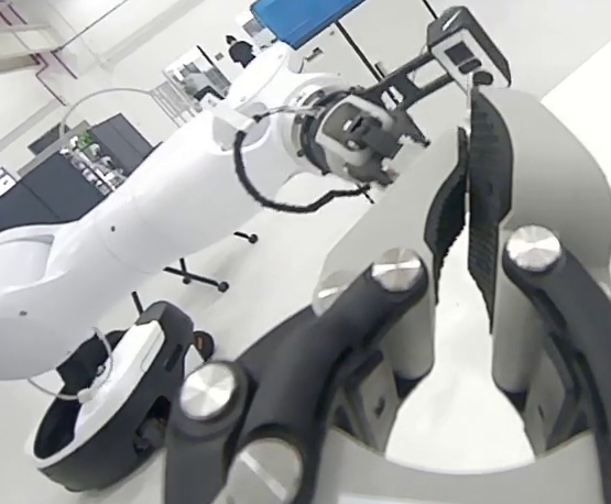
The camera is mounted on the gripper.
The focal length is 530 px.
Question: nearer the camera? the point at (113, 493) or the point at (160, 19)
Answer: The point at (113, 493)

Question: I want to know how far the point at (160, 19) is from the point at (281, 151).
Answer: 687.2 centimetres

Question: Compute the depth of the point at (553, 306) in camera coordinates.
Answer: 7.7 centimetres

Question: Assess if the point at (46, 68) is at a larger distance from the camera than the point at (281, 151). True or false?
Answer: True

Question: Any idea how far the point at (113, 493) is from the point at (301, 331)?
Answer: 283.2 centimetres

